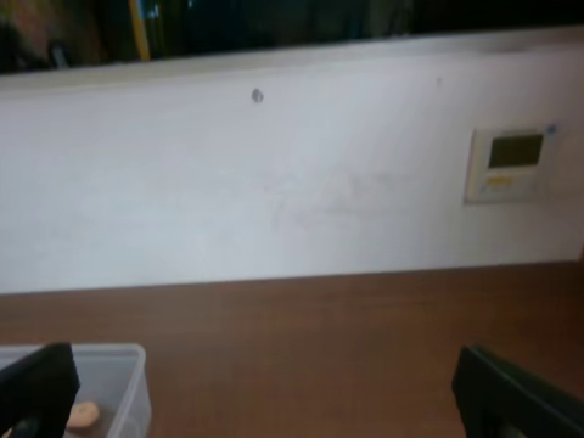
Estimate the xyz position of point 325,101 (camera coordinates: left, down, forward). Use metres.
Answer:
(-0.051, -0.182, 0.617)

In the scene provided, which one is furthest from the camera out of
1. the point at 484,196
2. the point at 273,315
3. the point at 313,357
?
the point at 484,196

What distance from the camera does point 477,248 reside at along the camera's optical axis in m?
0.75

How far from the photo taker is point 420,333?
1.984 ft

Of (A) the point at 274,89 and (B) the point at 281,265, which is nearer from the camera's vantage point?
(A) the point at 274,89

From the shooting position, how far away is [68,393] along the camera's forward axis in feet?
0.29

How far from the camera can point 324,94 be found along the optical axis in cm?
61.2

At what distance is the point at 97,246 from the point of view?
2.325 ft

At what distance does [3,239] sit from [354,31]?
721mm

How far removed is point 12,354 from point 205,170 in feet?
1.23

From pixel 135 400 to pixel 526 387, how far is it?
1.371ft

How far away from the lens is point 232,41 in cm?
61.9

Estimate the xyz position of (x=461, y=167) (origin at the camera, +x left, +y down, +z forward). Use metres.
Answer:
(-0.280, -0.086, 0.678)

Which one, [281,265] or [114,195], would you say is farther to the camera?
[281,265]

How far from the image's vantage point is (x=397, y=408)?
1.598 ft

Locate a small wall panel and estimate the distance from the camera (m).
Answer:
[511, 163], 0.673 m

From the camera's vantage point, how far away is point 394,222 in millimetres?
716

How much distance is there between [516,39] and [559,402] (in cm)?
69.2
